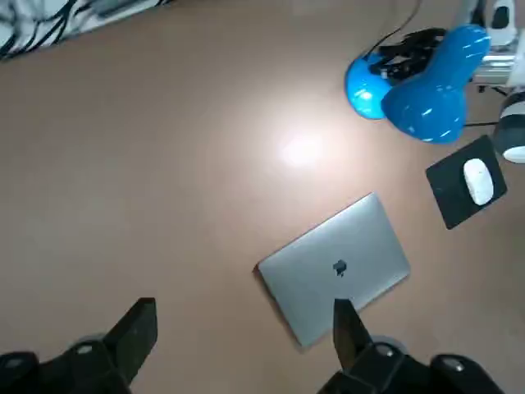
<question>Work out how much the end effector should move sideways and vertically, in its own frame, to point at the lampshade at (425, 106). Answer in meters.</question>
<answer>You'd move 0.208 m right and 0.139 m up.</answer>
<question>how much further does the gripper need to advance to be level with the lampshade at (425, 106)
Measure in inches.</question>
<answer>Looks like 10.5 in.</answer>
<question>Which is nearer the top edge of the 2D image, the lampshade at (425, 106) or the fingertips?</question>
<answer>The lampshade at (425, 106) is nearer the top of the 2D image than the fingertips.</answer>
